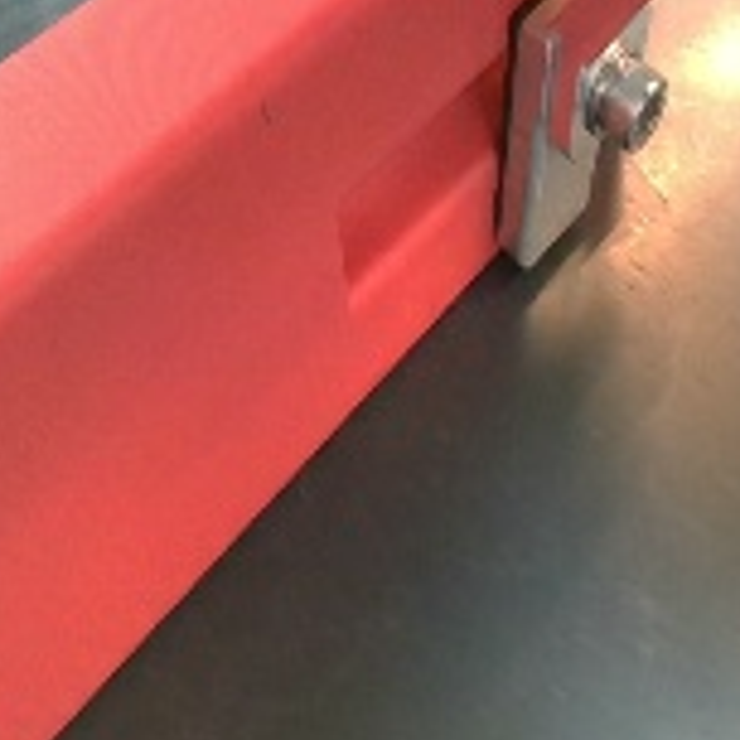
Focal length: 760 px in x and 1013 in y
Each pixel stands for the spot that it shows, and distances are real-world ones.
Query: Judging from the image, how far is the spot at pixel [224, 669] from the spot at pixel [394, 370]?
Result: ~5 centimetres.
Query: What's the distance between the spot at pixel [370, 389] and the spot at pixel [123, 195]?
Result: ~6 centimetres.
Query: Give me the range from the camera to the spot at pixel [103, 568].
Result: ~11 centimetres.
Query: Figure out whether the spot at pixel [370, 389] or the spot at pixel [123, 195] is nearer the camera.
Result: The spot at pixel [123, 195].
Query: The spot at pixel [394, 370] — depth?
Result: ~14 centimetres.
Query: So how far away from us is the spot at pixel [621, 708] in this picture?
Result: ~11 centimetres.
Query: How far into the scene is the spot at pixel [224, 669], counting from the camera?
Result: ~12 centimetres.
